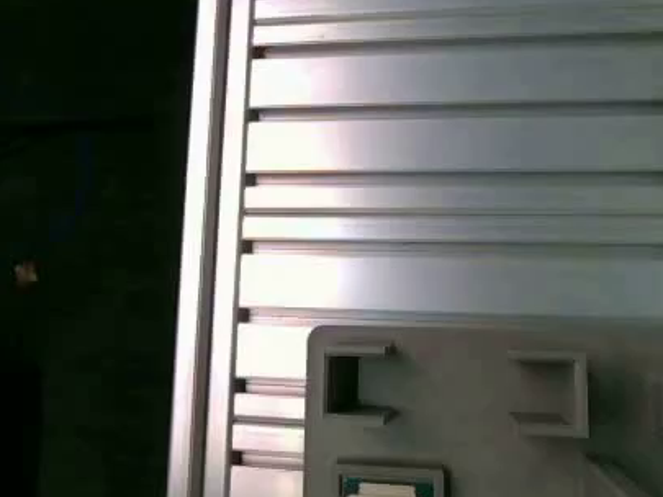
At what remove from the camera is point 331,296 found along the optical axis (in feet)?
1.17

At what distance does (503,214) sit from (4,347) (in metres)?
1.18

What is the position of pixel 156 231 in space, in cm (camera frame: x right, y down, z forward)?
(-33.5, -3.4, 124.6)

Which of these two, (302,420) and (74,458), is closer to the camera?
(302,420)

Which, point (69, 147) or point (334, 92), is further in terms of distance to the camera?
point (69, 147)

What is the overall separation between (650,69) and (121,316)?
1.09 meters

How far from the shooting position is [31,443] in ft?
4.12

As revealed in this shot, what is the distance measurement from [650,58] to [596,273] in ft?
0.40

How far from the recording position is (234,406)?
1.168 feet

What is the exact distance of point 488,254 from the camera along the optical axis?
13.91 inches

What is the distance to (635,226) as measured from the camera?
34.6 centimetres

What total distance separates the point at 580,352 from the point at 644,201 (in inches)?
4.00

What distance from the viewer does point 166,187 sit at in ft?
4.10

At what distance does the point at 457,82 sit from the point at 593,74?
0.07 m

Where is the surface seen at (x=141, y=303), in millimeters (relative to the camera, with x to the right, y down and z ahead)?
(-361, 104, 1241)

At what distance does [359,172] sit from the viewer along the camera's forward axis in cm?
35.8

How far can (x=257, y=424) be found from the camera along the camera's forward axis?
1.159 feet

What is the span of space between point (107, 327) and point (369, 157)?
3.332 ft

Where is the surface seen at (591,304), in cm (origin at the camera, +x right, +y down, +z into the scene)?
(13.8, 3.0, 34.2)

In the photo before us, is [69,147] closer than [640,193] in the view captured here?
No

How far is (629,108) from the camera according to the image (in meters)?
0.35
